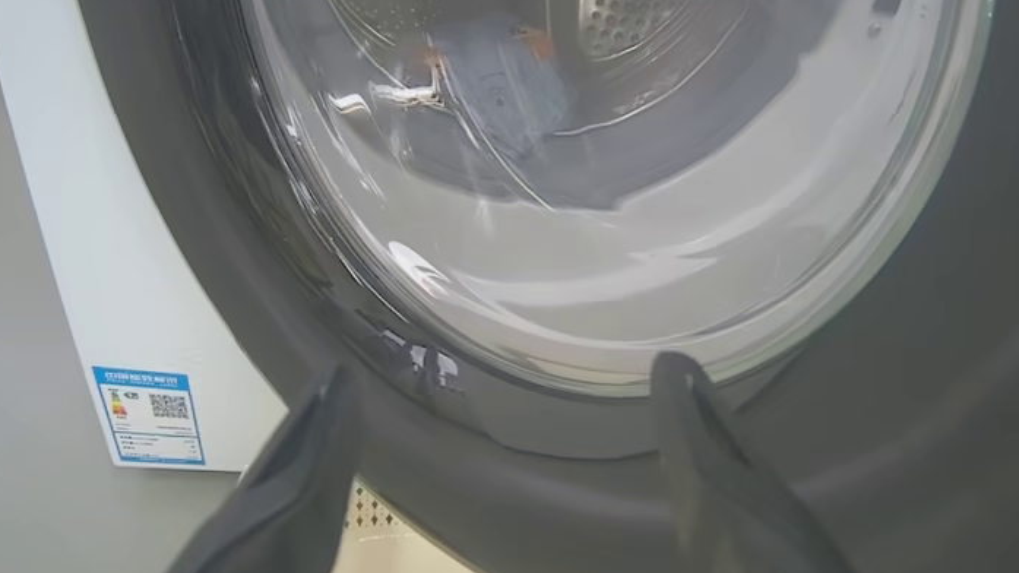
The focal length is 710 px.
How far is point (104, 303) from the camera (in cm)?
46.1
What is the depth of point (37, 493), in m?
0.548
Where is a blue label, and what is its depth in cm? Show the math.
Pixel: (149, 417)
Edge pixels: (108, 425), (195, 407)
Size in the image = √((195 - 108)² + (425 - 407)²) = 89 px
Real size ≈ 6.9 cm
Distance from the camera = focal length · real size / size in the image = 710 · 6.9 / 89 = 55.0 cm
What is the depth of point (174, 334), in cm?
47.9
